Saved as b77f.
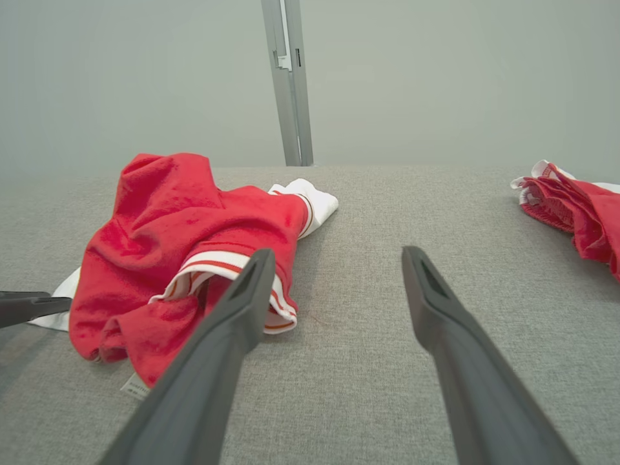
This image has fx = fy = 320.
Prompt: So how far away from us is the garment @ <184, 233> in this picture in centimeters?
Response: 19.9 centimetres

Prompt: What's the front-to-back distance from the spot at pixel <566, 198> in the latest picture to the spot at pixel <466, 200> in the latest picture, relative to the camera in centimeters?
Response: 9.7 centimetres

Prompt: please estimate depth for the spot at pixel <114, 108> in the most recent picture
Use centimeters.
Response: 81.2 centimetres

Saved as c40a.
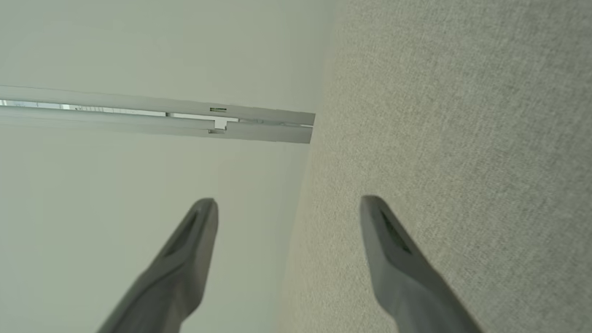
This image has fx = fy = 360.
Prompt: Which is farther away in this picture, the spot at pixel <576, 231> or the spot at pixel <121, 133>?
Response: the spot at pixel <121, 133>

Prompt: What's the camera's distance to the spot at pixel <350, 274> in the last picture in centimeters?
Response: 28.9 centimetres

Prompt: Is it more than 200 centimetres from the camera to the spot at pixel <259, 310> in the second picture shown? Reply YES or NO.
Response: NO

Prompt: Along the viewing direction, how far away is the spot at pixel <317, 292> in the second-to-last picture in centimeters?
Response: 24.8 centimetres

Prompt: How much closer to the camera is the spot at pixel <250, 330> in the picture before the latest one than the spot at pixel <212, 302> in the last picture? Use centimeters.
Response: 93.5 centimetres

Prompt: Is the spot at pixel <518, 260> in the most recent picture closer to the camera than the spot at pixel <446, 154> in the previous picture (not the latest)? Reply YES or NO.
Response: YES

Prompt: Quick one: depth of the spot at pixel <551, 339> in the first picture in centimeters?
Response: 19.9 centimetres

